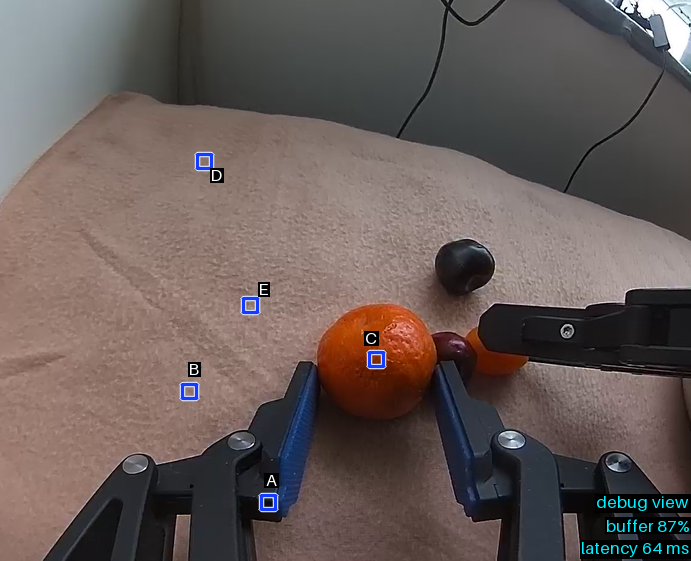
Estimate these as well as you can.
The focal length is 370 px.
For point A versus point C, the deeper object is point C.
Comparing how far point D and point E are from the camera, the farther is point D.
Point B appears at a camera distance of 11.7 centimetres.
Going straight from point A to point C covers 5.6 centimetres.
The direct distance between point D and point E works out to 10.3 centimetres.
